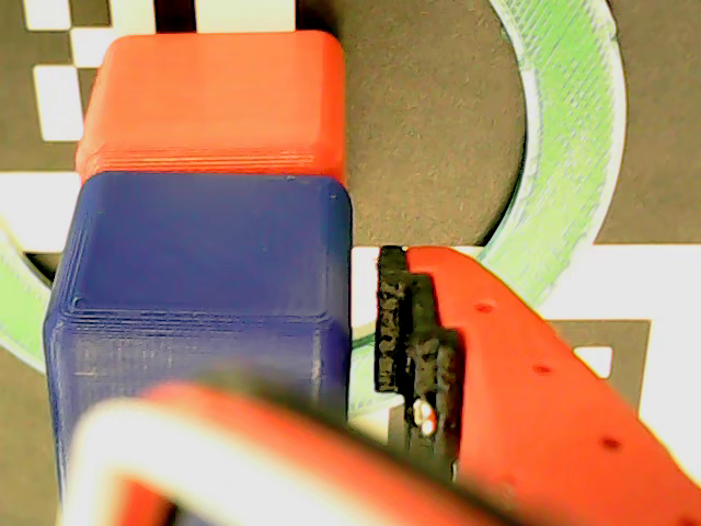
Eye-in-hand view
Prompt: Locate the blue cube with one point.
Response: <202, 275>

Prompt: Can the camera see the red cube right now? Write 1 for yes and 0 for no.
Response: 1

